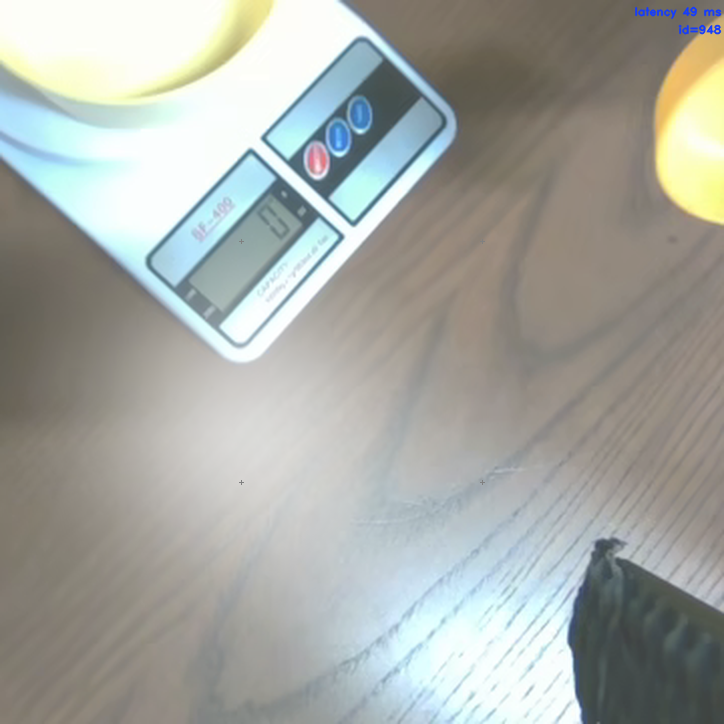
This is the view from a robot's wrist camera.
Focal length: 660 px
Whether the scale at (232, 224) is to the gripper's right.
No
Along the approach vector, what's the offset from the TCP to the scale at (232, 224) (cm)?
20.2 cm
